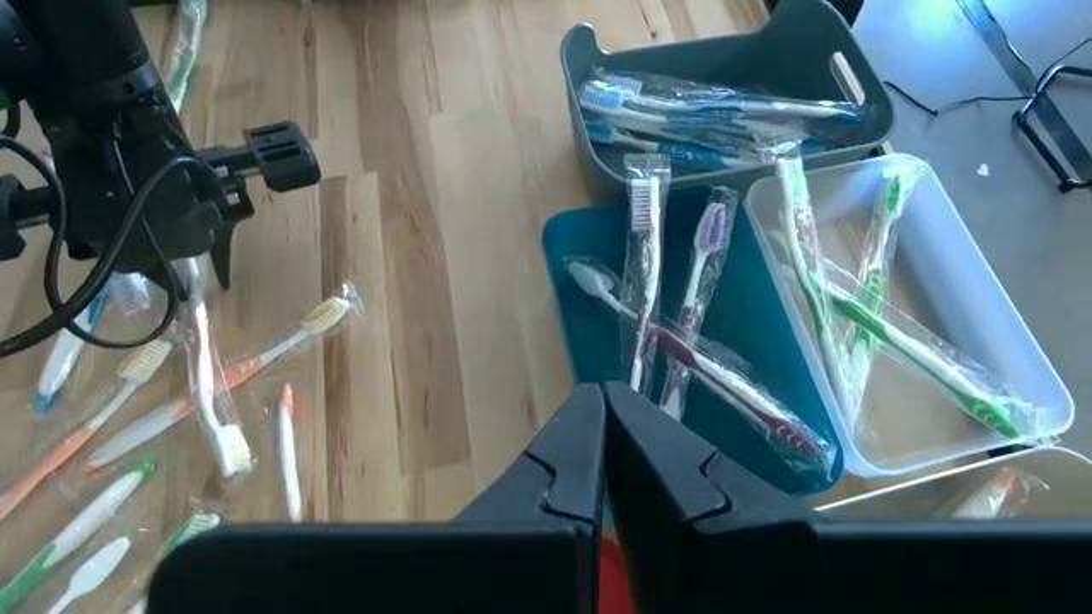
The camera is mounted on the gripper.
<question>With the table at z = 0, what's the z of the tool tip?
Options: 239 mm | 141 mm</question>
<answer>239 mm</answer>
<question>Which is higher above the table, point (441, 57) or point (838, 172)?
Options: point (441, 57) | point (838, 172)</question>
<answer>point (838, 172)</answer>
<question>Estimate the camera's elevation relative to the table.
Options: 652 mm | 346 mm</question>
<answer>346 mm</answer>
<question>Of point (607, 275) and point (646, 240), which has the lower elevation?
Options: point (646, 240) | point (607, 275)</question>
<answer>point (607, 275)</answer>
